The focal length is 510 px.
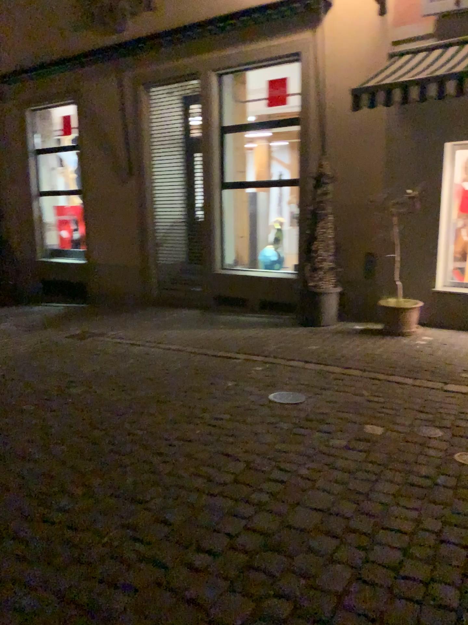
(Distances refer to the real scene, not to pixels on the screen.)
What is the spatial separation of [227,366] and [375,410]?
1.55m

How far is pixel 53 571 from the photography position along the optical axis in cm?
204

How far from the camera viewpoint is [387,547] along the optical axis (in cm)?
220

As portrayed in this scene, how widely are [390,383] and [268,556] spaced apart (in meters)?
2.68

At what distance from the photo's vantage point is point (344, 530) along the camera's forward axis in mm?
2324

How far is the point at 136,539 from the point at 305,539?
73 cm

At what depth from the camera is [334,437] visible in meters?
3.37

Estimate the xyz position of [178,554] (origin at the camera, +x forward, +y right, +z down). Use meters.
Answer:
(2.14, -0.23, 1.03)

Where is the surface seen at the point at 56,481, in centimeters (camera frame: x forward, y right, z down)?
(278, -95, 94)

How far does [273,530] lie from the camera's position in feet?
7.60

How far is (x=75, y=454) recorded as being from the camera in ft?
10.2

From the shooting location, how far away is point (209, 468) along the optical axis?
9.56 ft

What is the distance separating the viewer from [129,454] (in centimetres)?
311

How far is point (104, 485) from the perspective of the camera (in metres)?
2.71

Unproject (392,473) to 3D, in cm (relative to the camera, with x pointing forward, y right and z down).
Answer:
(289, 89, 94)

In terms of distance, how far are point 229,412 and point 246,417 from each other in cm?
16
